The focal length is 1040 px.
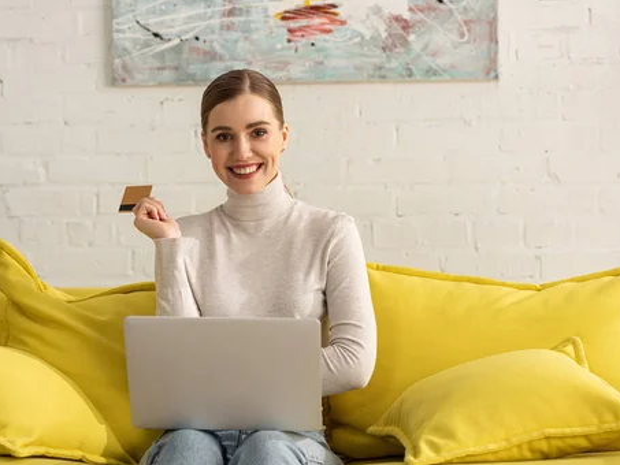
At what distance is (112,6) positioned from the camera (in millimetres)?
3013

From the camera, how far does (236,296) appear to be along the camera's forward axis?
2.19 meters

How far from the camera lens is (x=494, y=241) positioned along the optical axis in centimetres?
300

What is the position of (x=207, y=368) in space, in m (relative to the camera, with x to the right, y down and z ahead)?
(-0.18, 0.23, 1.77)

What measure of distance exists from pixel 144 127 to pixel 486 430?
154 centimetres

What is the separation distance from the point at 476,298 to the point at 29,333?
984mm

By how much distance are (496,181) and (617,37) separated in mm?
546

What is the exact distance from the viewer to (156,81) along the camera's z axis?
300 cm

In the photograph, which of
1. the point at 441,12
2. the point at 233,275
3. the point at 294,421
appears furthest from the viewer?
the point at 441,12

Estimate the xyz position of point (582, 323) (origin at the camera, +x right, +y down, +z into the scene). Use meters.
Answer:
(0.58, 0.19, 2.20)

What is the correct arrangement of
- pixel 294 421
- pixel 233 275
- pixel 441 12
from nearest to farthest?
pixel 294 421
pixel 233 275
pixel 441 12

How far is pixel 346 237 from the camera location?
2216 millimetres

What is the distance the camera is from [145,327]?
5.78 feet

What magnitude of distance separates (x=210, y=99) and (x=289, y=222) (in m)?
0.32

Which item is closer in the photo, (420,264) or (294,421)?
(294,421)

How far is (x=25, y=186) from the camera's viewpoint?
303 cm

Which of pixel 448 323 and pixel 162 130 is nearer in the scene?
pixel 448 323

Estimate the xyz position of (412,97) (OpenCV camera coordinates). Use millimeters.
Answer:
(297, -390, 2993)

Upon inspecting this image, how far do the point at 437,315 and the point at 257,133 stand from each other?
22.0 inches

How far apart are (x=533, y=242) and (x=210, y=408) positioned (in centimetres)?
145

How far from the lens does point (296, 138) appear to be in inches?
118

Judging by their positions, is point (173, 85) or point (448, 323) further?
point (173, 85)

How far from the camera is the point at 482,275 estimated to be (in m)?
2.99
